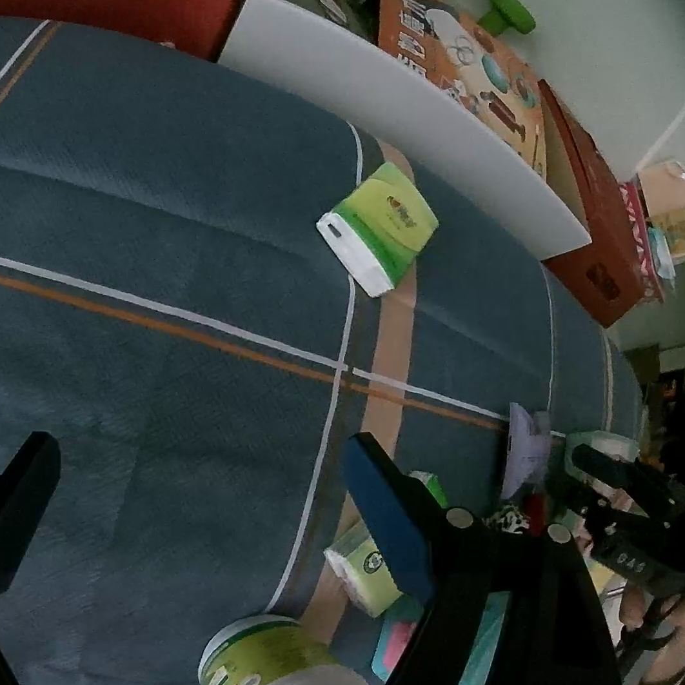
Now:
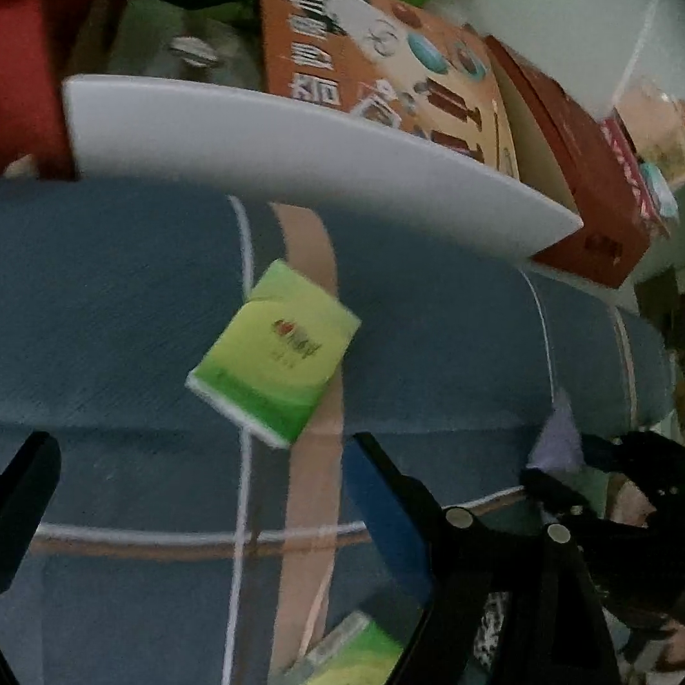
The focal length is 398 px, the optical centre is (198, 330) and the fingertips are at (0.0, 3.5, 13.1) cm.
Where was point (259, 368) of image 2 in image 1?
[379, 220]
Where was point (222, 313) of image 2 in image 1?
[341, 186]
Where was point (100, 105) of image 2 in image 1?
[266, 17]
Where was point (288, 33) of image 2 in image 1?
[397, 23]
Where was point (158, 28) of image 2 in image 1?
out of view
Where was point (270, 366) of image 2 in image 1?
[385, 222]
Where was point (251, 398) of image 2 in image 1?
[373, 238]
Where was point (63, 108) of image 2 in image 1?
[236, 9]
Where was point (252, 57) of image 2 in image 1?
[365, 32]
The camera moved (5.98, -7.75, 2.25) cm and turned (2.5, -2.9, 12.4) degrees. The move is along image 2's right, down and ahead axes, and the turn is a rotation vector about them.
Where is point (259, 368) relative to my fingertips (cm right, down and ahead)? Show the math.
Match in image 1: (379, 220)
Lens distortion: too large to triangulate
Depth ≈ 14.8 cm
Right of the camera = (x - centre x) * depth / focal length = (259 - 198) * 14.8 / 398 = 2.3 cm
Down from the camera = (y - centre y) * depth / focal length = (368 - 330) * 14.8 / 398 = 1.4 cm
Offset = (right, down, depth) - fingertips = (2.3, 1.4, 14.8) - (0.0, 3.5, 13.1) = (2.3, -2.1, 1.7) cm
Between the fingers? no
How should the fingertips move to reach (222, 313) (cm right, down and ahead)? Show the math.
Match in image 1: (341, 186)
Lens distortion: too large to triangulate
Depth ≈ 17.4 cm
Right of the camera = (x - centre x) * depth / focal length = (222 - 198) * 17.4 / 398 = 1.0 cm
Down from the camera = (y - centre y) * depth / focal length = (313 - 330) * 17.4 / 398 = -0.7 cm
Offset = (right, down, depth) - fingertips = (1.0, -0.7, 17.4) - (0.0, 3.5, 13.1) = (1.0, -4.2, 4.3) cm
Between the fingers? no
